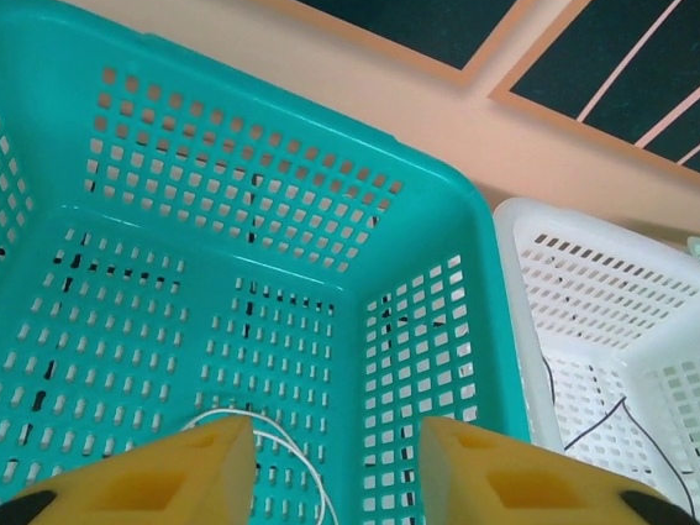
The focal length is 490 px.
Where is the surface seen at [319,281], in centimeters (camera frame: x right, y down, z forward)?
(-2.1, 1.2, 32.5)

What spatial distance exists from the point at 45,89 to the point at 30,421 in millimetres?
152

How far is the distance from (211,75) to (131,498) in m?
0.207

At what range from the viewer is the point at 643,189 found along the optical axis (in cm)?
46.7

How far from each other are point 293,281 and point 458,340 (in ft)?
0.394

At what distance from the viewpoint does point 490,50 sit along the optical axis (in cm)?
32.8

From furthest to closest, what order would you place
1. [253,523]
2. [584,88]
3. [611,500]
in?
[584,88] → [253,523] → [611,500]

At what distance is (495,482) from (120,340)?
0.227m

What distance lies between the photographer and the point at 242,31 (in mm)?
302

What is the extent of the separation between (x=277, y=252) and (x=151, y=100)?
0.383 ft

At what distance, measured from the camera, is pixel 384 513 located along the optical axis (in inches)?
9.35

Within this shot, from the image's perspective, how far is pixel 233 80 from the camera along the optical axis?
0.238 m

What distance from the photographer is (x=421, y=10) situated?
0.302 meters

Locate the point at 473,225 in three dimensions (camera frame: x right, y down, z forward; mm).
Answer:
(68, -20, 271)

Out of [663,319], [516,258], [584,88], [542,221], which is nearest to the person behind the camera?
[516,258]

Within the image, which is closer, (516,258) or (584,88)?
(516,258)

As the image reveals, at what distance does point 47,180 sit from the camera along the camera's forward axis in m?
0.251

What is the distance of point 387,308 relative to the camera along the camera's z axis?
30.2 cm

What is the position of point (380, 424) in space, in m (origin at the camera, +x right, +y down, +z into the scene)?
(0.017, 0.087, 0.265)

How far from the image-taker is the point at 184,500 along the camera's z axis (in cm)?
6.2

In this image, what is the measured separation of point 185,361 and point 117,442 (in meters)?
0.052

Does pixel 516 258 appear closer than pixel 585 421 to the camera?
Yes

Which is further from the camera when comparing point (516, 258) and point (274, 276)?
point (274, 276)
